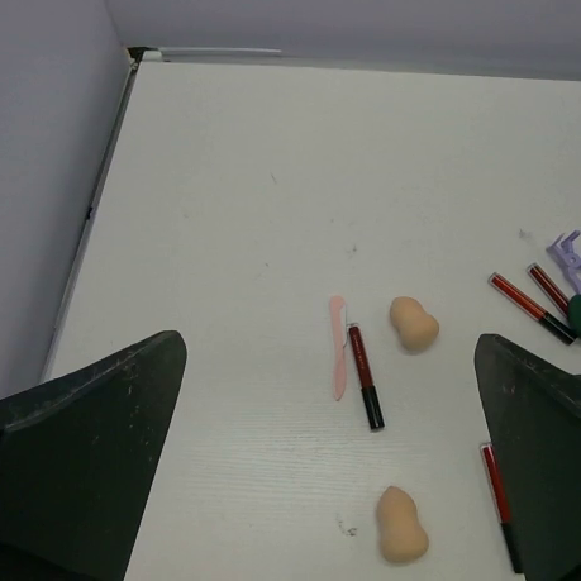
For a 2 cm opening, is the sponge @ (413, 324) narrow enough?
No.

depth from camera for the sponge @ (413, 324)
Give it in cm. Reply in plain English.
From where the picture was taken, the sponge @ (413, 324) is about 46.1 cm away.

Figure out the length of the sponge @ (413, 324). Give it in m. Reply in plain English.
The estimated length of the sponge @ (413, 324) is 0.054 m.

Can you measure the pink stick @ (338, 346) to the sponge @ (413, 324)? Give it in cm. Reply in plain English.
The actual distance between the pink stick @ (338, 346) and the sponge @ (413, 324) is close to 7.6 cm.

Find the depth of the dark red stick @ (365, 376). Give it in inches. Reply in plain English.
Seen from the camera, the dark red stick @ (365, 376) lies at a depth of 18.1 in.

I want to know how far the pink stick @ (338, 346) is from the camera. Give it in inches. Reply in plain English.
The pink stick @ (338, 346) has a depth from the camera of 19.0 in.

